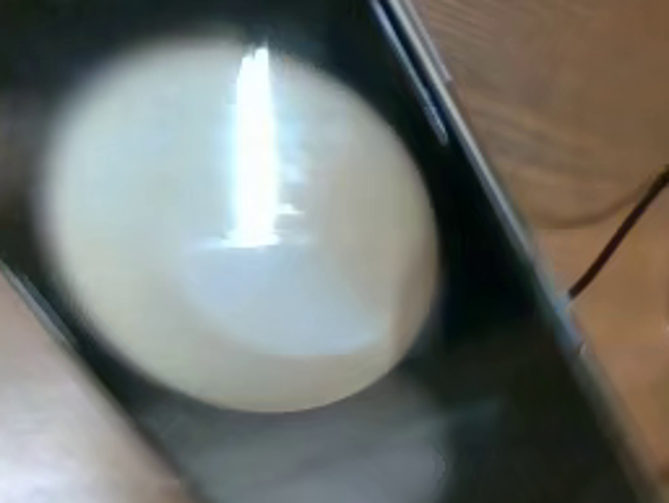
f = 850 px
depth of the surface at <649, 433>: 68.6 centimeters
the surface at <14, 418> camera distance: 29.5 centimeters
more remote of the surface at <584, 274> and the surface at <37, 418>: the surface at <584, 274>
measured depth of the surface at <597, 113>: 32.7 centimeters
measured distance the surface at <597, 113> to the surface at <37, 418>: 23.7 centimeters
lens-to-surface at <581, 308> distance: 44.5 centimeters
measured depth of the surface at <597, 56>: 30.1 centimeters
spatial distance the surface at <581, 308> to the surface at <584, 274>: 3.2 centimeters
